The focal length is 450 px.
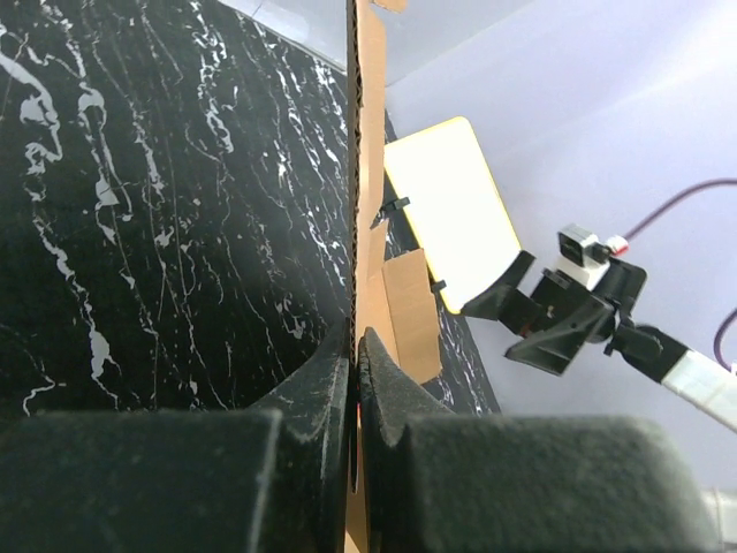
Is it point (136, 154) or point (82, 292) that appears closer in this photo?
point (82, 292)

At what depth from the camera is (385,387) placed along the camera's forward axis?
0.299ft

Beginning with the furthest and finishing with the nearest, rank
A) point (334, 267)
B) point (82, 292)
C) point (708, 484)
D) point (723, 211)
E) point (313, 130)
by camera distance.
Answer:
point (708, 484)
point (723, 211)
point (313, 130)
point (334, 267)
point (82, 292)

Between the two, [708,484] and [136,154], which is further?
[708,484]

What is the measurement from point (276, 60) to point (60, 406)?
1.633 ft

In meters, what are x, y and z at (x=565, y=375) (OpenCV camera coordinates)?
(0.399, 0.185, 0.869)

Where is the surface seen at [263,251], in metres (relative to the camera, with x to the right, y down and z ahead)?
(-0.091, -0.026, 0.423)

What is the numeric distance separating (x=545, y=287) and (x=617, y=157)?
380 mm

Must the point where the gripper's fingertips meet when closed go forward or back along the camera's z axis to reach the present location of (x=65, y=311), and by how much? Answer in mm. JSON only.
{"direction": "forward", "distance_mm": 105}

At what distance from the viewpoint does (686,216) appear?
2.486 ft

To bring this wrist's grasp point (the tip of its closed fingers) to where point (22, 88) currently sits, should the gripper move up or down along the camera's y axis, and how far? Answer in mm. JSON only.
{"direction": "up", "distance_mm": 138}

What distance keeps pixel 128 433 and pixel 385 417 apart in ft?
0.157

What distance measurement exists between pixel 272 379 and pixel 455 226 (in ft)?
1.595

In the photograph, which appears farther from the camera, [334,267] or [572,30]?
[572,30]

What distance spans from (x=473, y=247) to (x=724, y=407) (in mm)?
403

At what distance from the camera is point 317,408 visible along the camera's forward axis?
8.0 centimetres

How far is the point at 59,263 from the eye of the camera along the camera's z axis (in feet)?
0.852

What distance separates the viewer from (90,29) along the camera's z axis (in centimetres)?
33.9

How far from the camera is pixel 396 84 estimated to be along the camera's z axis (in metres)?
0.963

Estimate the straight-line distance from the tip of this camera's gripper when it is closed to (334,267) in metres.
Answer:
0.380

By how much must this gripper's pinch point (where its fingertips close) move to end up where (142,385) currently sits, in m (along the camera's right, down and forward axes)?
(-0.133, 0.047, 0.128)

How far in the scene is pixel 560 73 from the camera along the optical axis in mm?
822

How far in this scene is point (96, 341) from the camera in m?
0.263

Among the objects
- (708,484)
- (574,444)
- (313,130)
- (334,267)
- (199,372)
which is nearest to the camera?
(574,444)

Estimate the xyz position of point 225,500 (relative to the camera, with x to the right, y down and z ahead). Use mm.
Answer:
(-9, 15, 30)

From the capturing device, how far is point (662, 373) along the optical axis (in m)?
0.551
